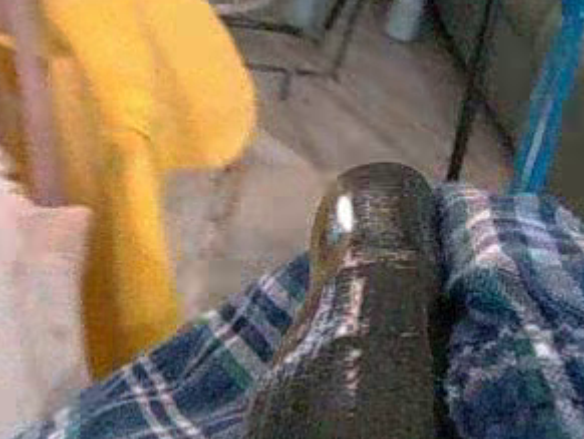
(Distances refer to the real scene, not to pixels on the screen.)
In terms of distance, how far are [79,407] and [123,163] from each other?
0.17 meters

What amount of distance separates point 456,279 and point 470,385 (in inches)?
0.55

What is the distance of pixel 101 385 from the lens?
12.0cm

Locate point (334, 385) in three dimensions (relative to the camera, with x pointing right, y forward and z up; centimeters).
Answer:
(0.3, 6.4, -1.3)

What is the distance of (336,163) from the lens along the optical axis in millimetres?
1383

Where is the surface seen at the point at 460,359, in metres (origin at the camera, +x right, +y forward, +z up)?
(0.014, 0.066, -0.012)

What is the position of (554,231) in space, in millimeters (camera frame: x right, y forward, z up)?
(27, 81, -1)

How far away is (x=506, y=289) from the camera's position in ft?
0.23

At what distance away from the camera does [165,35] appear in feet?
0.97

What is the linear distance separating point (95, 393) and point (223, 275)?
1.04 metres

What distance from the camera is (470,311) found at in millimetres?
70

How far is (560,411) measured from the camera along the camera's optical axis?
2.39 inches

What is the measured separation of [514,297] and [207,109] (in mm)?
247

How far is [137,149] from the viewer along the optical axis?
0.904ft

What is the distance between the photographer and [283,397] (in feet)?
0.22

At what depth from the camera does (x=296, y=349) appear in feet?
0.23

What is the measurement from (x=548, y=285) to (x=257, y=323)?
0.05 metres

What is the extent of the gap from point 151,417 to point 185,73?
0.21m
